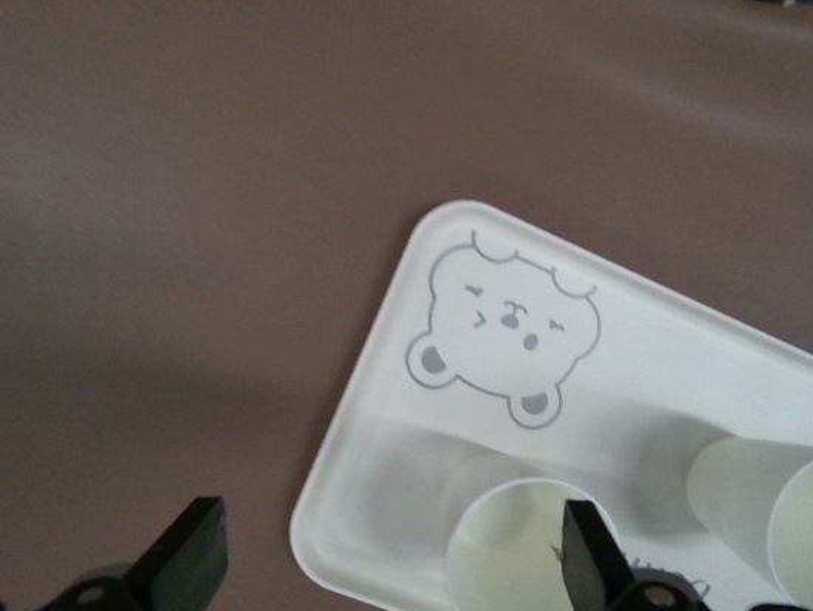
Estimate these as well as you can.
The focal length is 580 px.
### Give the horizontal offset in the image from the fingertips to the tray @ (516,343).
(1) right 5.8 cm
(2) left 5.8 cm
(1) right 5.8 cm

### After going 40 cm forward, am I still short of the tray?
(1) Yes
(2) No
(2) No

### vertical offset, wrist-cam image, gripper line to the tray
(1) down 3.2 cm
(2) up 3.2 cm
(2) up 3.2 cm

